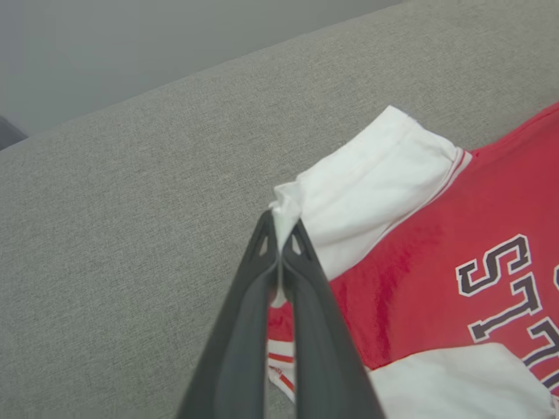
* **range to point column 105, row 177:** 10.0 in
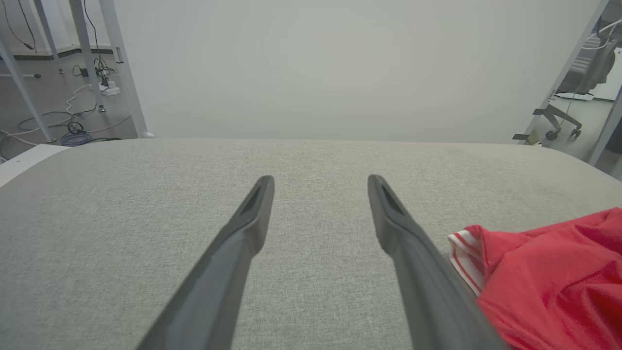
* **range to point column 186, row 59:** 21.4 in
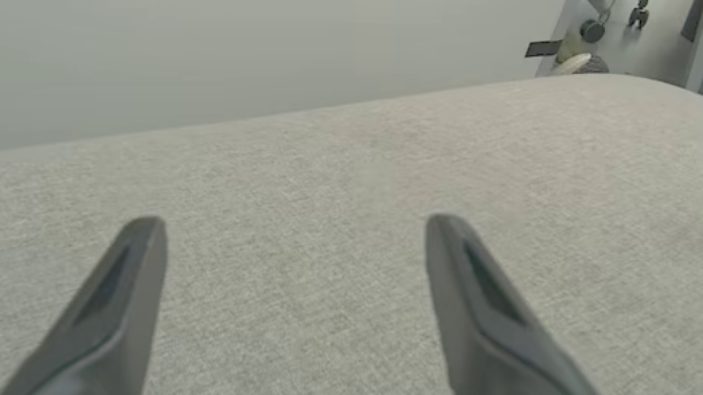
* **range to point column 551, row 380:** 3.1 in
